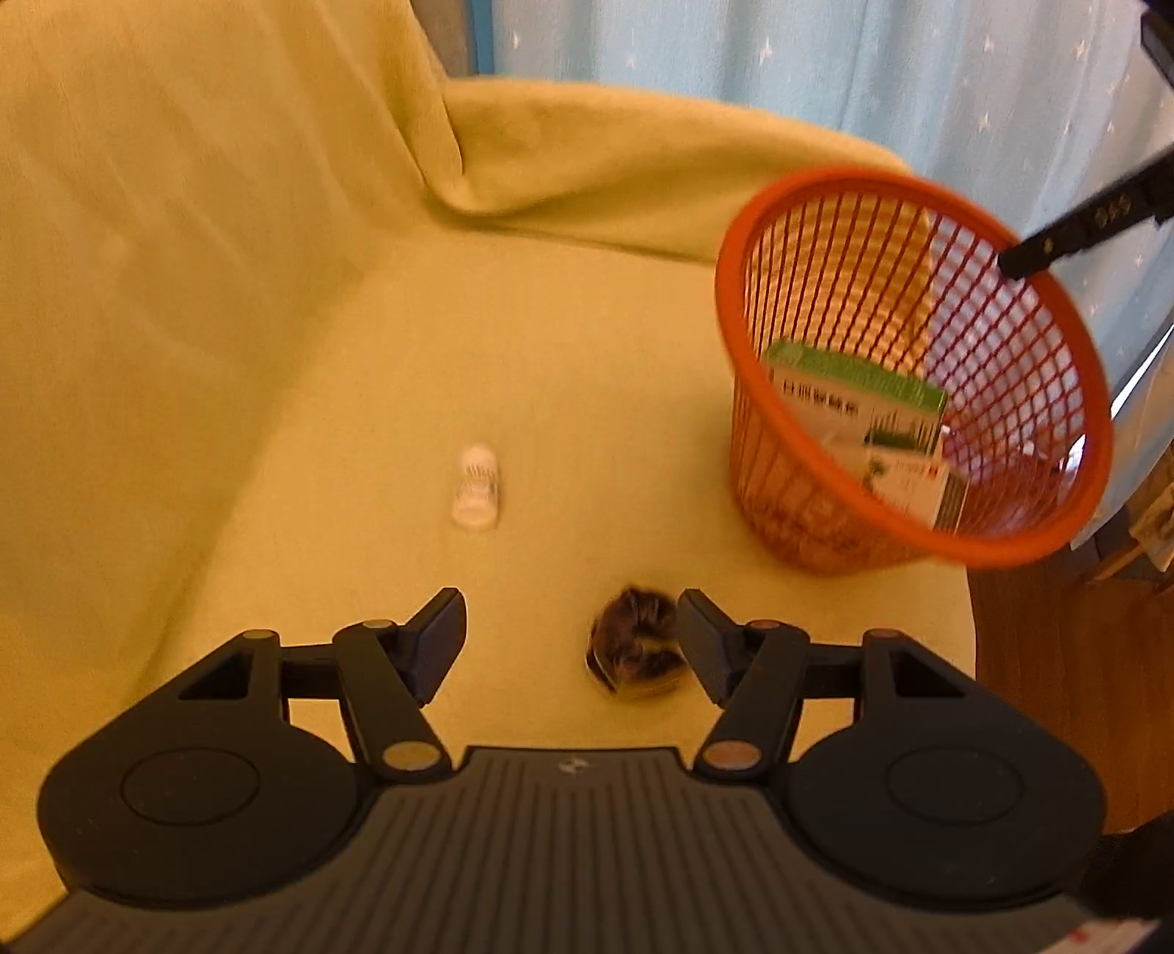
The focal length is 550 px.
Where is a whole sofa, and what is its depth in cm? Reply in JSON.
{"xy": [309, 309], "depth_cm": 40.3}
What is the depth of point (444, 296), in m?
0.470
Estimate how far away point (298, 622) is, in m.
0.281
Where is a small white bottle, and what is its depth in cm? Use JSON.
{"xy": [478, 486], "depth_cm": 31.9}
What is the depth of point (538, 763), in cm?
6.0
